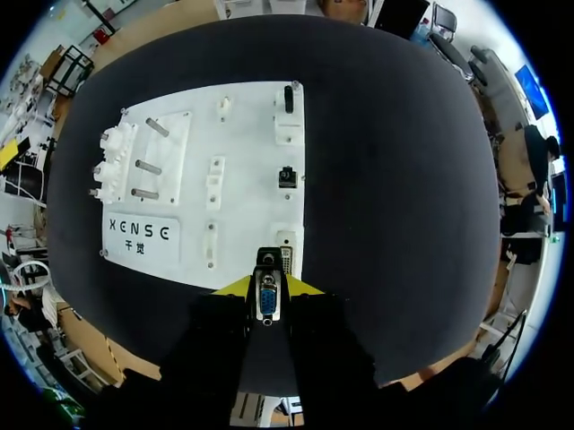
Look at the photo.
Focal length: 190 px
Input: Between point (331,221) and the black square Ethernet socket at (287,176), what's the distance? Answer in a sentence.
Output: The Euclidean distance from point (331,221) to the black square Ethernet socket at (287,176) measures 7.3 centimetres.
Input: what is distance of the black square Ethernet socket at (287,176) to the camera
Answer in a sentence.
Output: The camera sees the black square Ethernet socket at (287,176) at a depth of 16.8 centimetres.
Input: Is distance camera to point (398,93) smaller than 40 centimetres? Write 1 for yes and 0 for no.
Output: 1
